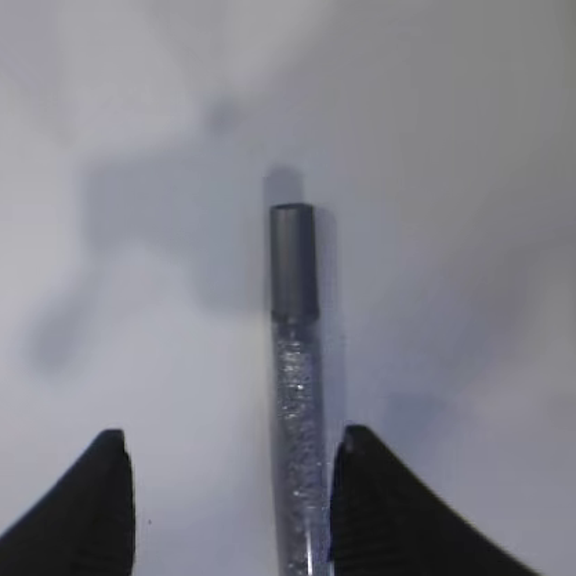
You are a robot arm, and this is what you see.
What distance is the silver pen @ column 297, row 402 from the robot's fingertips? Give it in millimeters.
That's about 76 millimeters.
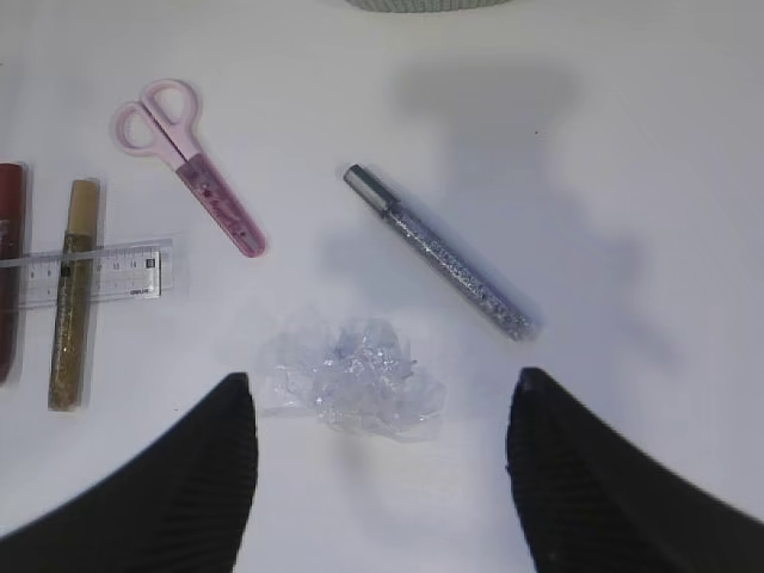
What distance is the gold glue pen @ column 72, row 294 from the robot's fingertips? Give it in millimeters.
That's about 270 millimeters.
